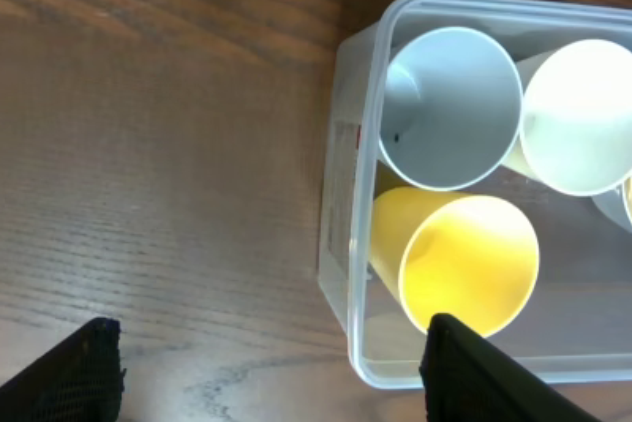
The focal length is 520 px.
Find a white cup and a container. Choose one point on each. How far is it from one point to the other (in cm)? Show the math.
White cup: pixel (452, 89), depth: about 28.7 cm
Container: pixel (621, 320), depth: about 36.2 cm
Difference in the image plane: about 21.4 cm
Depth difference = 36.2 - 28.7 = 7.5 cm
Distance = sqrt(difference in the image plane^2 + depth difference^2) = sqrt(21.4^2 + 7.5^2) = 22.7 cm
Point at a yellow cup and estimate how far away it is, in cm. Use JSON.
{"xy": [452, 239], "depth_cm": 30.3}
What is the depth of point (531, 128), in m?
0.256
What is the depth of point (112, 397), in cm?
9.2
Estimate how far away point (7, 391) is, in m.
0.066
